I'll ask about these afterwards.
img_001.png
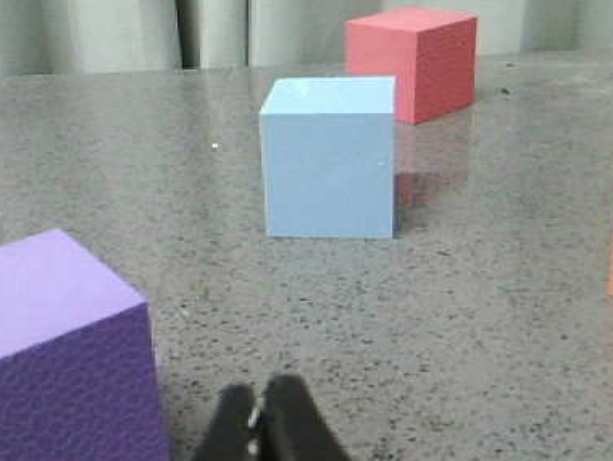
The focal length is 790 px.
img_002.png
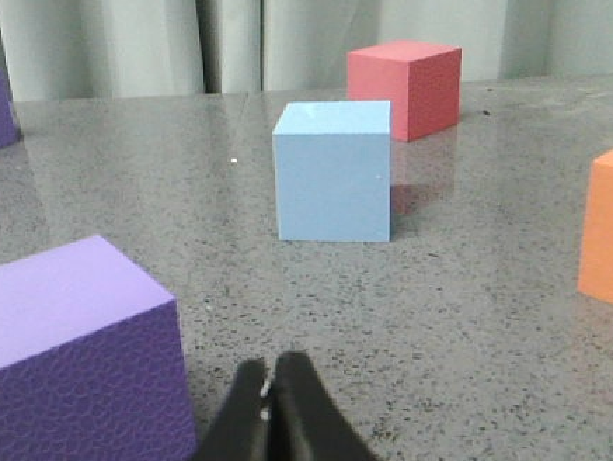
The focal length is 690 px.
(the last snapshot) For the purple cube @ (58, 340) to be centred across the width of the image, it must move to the right.
